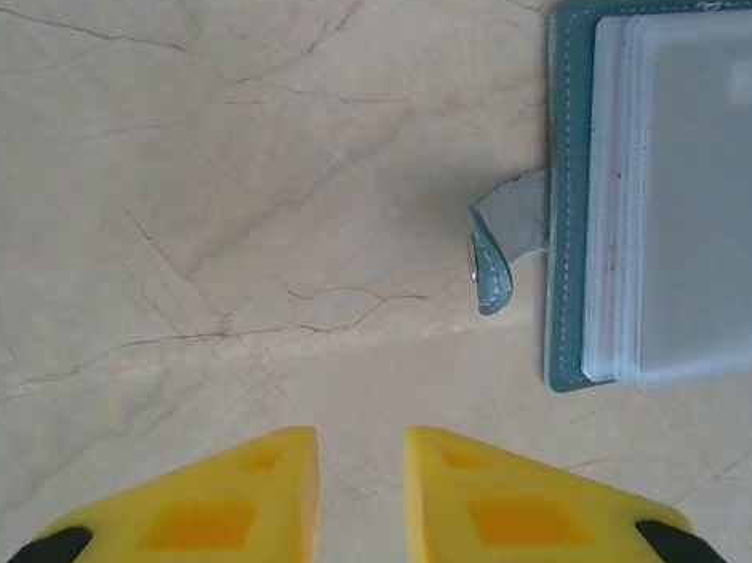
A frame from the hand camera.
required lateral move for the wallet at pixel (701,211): right
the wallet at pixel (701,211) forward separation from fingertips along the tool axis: 79 mm
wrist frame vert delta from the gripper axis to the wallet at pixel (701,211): 3 mm up
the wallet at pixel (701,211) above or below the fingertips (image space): above
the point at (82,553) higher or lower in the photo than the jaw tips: lower
